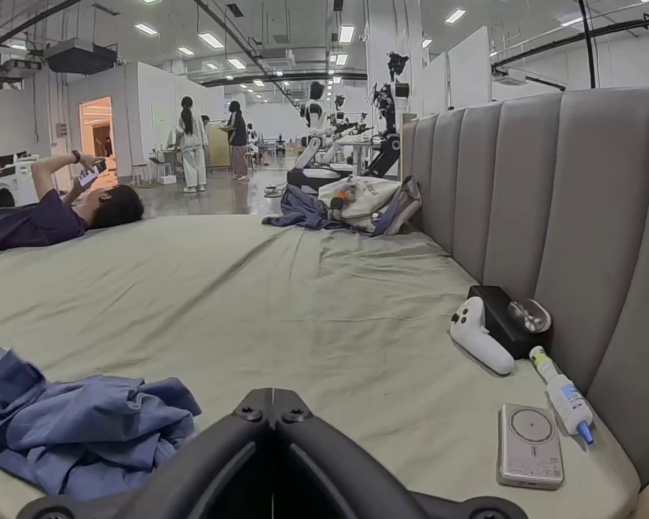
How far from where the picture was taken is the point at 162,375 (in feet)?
1.074

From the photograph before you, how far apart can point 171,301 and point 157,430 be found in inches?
12.15

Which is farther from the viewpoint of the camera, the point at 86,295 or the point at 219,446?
the point at 86,295

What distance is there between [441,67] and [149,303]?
376.0cm

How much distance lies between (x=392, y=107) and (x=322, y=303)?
234.6 cm

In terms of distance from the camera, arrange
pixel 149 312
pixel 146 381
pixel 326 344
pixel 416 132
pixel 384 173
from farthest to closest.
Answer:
pixel 384 173 → pixel 416 132 → pixel 149 312 → pixel 326 344 → pixel 146 381

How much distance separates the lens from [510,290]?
484 millimetres

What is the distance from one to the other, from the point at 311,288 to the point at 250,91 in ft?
24.704

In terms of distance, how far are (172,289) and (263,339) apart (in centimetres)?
24.2

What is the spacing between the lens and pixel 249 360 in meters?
0.373

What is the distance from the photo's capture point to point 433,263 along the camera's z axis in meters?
0.684

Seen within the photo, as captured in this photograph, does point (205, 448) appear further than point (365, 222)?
No

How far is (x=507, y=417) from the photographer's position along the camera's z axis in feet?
0.893

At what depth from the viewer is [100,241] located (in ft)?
2.742

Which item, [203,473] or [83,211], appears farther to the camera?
[83,211]

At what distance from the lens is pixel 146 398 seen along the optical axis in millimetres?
228

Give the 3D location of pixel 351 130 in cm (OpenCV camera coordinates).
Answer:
(43.0, -183.1, 431.0)

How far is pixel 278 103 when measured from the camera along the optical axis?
6832 millimetres

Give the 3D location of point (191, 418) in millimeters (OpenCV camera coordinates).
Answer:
(-124, 156, 263)

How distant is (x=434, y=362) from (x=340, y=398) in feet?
0.445

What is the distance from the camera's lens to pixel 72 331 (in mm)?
380

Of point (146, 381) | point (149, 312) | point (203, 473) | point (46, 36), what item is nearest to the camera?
point (203, 473)

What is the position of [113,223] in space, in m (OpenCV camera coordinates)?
(-0.816, -0.148, 1.047)
